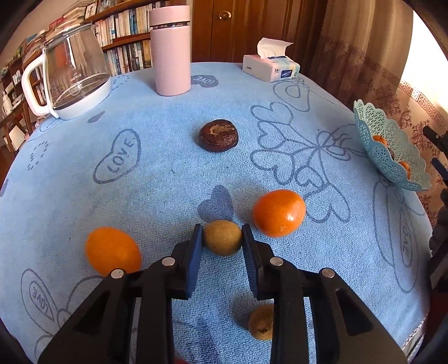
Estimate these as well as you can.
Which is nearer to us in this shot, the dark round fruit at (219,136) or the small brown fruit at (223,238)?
the small brown fruit
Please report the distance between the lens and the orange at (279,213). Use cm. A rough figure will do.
Roughly 11 centimeters.
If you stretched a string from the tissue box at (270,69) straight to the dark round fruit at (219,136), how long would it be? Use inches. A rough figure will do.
Just about 10 inches.
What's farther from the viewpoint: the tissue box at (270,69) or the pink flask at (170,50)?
The tissue box, by depth.
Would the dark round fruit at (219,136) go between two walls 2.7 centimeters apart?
No
